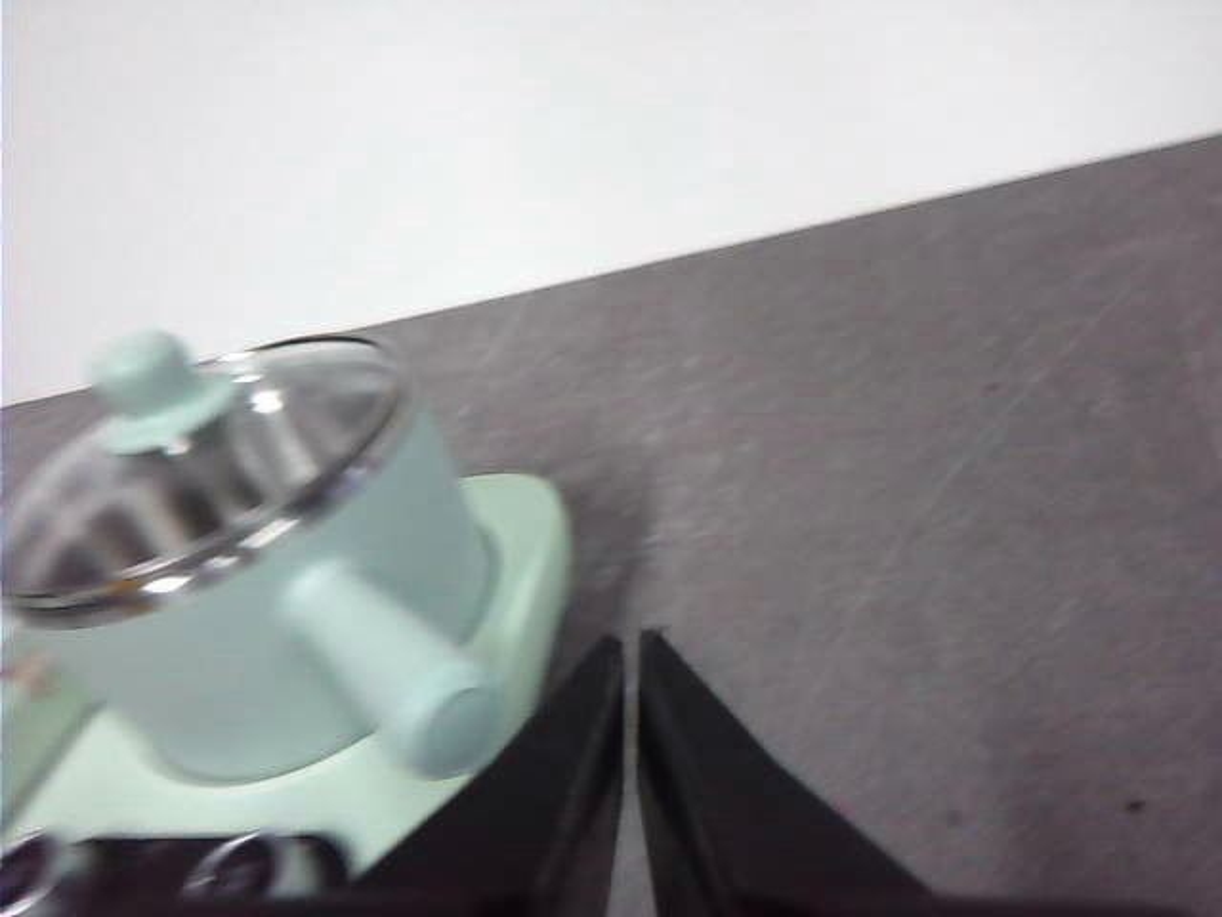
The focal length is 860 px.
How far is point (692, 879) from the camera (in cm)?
7.9
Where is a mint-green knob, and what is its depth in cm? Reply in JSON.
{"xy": [146, 381], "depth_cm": 28.7}
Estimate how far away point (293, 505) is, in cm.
26.5
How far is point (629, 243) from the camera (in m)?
0.74
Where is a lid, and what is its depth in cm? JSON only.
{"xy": [214, 457], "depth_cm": 29.8}
